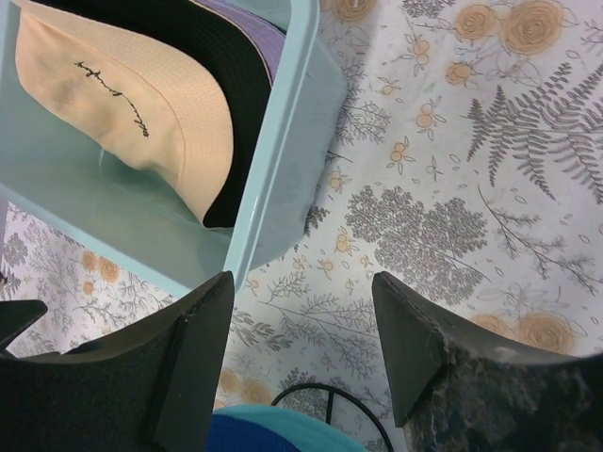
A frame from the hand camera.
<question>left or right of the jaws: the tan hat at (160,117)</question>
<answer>Left for the tan hat at (160,117).</answer>
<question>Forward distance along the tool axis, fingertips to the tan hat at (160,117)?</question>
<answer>It's 23.0 cm.</answer>
